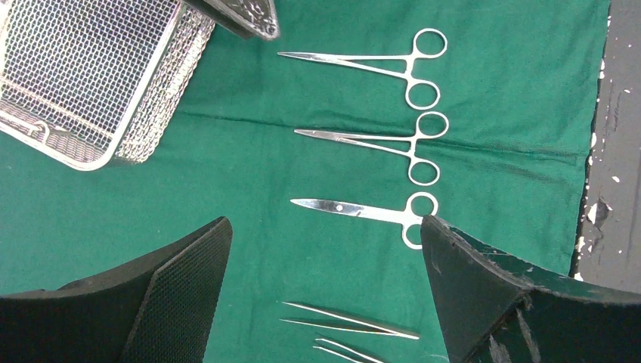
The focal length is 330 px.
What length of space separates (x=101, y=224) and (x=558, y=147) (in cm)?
45.1

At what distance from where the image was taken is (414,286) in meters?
0.304

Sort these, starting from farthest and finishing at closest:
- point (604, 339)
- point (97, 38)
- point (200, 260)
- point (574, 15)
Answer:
point (97, 38)
point (574, 15)
point (200, 260)
point (604, 339)

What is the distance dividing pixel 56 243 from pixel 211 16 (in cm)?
29.3

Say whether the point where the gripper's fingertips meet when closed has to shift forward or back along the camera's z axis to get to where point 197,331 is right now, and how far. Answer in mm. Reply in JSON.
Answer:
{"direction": "back", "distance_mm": 41}

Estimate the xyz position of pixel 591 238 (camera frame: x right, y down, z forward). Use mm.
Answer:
(237, 51, 288)

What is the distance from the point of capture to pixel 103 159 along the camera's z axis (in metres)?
0.264

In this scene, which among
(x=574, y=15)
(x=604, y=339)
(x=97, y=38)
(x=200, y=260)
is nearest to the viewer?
(x=604, y=339)

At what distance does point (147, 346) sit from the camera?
79 mm

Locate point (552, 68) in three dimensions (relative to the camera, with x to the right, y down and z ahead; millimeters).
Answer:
(204, -101, 290)

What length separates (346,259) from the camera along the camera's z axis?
311 millimetres

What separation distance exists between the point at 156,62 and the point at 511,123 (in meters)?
0.309

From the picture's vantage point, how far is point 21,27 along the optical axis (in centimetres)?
34.7

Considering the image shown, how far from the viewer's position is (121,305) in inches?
2.69

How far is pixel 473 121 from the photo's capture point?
29.7cm

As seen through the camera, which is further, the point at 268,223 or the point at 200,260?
the point at 268,223

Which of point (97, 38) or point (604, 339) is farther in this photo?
point (97, 38)

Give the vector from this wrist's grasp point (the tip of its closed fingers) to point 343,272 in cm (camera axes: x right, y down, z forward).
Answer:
(1.7, 6.7, 16.2)

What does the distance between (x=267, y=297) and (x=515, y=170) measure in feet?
0.856

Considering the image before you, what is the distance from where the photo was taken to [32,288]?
348 mm

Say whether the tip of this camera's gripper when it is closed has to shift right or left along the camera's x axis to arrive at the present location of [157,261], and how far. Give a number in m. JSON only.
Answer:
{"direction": "left", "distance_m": 0.047}

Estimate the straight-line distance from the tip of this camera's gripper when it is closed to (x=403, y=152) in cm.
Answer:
17.6

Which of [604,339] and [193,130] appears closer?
[604,339]

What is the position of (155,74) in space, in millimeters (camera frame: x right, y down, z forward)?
(-139, -87, 265)

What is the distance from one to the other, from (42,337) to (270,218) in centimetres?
26.7

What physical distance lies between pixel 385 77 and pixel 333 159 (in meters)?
0.091

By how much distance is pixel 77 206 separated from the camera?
34.1 centimetres
